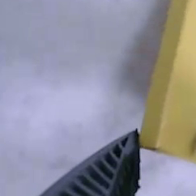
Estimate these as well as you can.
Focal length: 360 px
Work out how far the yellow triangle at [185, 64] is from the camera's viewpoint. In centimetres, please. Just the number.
11.8
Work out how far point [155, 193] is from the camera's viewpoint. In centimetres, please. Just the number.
16.9
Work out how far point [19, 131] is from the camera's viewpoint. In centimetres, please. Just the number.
16.5
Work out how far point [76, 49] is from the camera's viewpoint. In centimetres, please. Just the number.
14.5
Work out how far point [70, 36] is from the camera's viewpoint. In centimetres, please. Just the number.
14.3
